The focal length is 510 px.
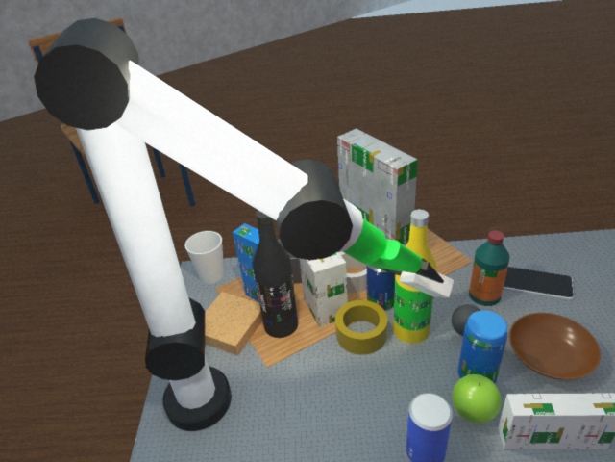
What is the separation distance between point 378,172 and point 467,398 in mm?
476

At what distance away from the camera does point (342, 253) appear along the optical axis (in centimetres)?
121.6

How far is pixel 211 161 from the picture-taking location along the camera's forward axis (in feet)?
1.989

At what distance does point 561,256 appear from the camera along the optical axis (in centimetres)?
122.2

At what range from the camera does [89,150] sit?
1.998 feet

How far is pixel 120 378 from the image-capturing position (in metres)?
1.775

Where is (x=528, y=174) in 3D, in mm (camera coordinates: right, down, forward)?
(1130, -288, 2602)

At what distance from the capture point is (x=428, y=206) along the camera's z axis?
244.8 cm

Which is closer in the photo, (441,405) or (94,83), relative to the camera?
(94,83)

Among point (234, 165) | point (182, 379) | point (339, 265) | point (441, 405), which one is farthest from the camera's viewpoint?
point (339, 265)

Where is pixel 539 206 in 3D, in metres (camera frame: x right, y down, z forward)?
(1.089, -0.115, 2.382)

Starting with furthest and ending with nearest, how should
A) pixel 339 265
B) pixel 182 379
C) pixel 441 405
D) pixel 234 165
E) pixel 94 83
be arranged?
pixel 339 265
pixel 182 379
pixel 441 405
pixel 234 165
pixel 94 83

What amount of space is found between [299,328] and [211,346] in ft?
0.623

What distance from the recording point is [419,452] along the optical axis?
0.815 m

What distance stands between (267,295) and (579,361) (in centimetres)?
61.5

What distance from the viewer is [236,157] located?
0.611m

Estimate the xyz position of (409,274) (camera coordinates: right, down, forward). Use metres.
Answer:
(0.173, 0.074, 0.857)

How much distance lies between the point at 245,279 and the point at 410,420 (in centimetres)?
50.9

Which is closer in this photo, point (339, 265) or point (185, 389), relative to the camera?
point (185, 389)

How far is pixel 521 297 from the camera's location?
1.126 metres

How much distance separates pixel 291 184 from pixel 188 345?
0.335m

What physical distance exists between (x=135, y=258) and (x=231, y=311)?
43.6 centimetres
